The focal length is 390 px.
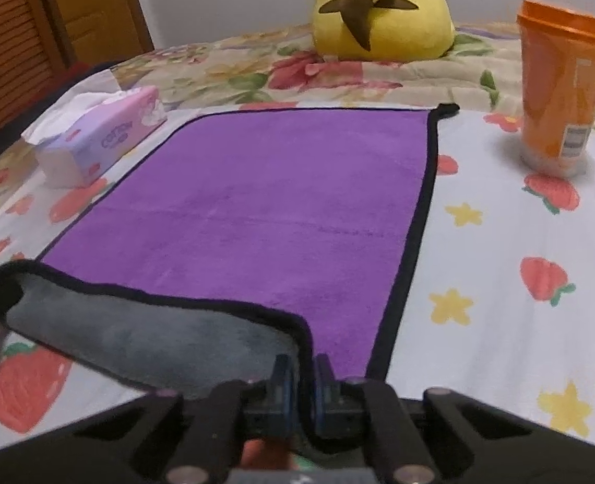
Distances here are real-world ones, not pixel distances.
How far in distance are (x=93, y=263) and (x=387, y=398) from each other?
0.26 m

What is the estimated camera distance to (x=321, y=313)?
0.20 m

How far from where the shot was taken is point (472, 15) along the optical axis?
4.006 feet

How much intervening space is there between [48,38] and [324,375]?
3.525ft

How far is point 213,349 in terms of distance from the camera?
0.528ft

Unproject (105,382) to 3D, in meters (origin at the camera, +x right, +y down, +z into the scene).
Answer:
(-0.109, 0.076, 0.187)

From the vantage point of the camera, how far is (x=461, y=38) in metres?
0.63

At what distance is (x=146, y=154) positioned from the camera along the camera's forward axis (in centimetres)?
39.7

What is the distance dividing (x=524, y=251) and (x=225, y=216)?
8.01 inches

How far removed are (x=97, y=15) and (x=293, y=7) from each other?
0.91 m

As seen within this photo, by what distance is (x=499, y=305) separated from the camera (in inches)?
7.17

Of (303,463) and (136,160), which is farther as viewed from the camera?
(136,160)

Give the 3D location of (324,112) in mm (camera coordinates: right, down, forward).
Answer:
(28, -136, 389)

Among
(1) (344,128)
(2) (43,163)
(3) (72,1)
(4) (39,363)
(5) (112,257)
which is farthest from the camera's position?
(3) (72,1)

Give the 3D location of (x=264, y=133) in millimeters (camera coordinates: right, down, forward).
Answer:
(-32, -109, 375)

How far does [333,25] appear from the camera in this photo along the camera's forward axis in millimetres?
537

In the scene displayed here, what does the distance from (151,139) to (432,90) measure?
0.36 meters

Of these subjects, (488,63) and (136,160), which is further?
(488,63)

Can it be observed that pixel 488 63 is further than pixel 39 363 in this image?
Yes

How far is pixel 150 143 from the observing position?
17.02 inches

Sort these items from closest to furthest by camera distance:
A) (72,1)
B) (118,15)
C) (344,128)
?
(344,128) → (72,1) → (118,15)

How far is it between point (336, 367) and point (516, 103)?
1.321ft

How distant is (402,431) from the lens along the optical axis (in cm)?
6.7
